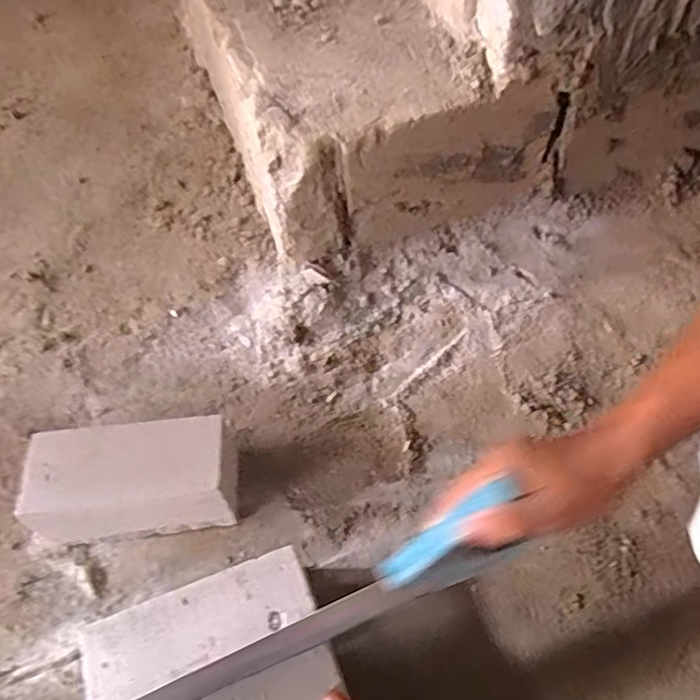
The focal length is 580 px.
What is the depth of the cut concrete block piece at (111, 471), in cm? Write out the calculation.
Endpoints: (17, 493), (238, 471)
Real size ≈ 22.9 cm
Size in the image = √((238 − 17)² + (493 − 471)²) = 222 px
Distance from the camera = focal length × real size / size in the image = 580 × 22.9 / 222 = 59.8 cm
